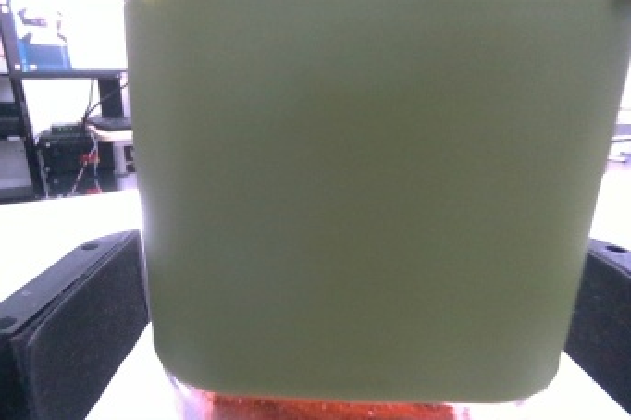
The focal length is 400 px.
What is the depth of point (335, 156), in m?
0.035
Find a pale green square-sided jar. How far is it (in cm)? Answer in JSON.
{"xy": [372, 195], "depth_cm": 3.6}
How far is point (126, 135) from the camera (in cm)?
116.3
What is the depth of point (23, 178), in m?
2.665
